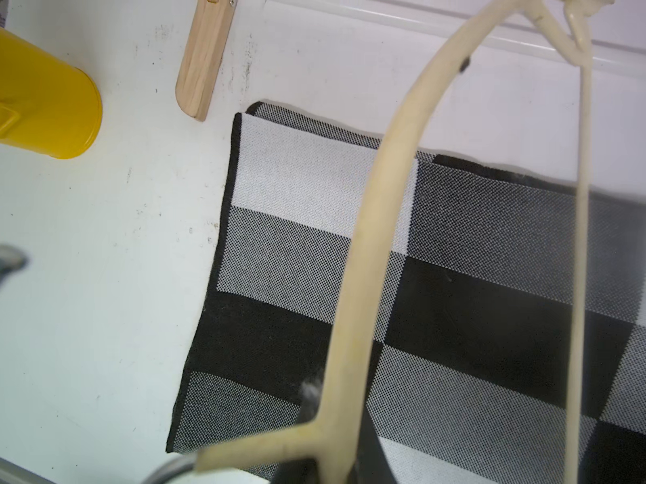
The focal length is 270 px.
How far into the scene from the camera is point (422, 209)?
0.723 ft

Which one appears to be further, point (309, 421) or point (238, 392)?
point (238, 392)

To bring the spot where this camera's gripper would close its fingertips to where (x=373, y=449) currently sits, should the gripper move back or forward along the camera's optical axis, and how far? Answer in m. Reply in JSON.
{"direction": "back", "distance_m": 0.032}

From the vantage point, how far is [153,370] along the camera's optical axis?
28.8 cm

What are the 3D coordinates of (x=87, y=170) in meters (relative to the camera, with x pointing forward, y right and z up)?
(0.298, -0.248, 0.072)

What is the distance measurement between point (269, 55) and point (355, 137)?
0.112m

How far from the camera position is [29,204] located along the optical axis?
1.032 ft

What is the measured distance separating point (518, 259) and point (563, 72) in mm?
143

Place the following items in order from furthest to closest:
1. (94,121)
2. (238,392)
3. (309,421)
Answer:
(94,121)
(238,392)
(309,421)

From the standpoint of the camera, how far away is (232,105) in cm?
26.3

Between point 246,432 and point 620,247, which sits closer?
point 620,247

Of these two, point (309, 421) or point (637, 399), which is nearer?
point (309, 421)

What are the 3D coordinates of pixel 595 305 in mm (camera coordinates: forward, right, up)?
(196, 205, -45)

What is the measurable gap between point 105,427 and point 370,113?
40.5 cm

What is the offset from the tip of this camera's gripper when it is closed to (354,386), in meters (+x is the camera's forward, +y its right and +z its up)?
(-0.029, 0.003, 0.016)

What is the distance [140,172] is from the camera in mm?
285

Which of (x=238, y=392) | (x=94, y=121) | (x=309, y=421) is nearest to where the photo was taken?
(x=309, y=421)

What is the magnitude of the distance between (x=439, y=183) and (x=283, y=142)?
0.138m

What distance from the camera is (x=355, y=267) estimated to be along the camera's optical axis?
0.221ft

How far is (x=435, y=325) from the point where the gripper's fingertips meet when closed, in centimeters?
15.4

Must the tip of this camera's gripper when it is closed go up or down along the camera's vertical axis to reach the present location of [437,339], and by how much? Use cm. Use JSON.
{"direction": "down", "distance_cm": 2.6}

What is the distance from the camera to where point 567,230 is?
199 millimetres

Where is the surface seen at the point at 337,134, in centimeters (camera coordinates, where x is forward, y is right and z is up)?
(23.6, 1.3, 8.8)

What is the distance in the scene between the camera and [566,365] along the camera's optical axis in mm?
201

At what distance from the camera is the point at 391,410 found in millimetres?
230

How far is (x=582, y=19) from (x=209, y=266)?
0.371 m

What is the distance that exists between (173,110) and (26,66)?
0.349ft
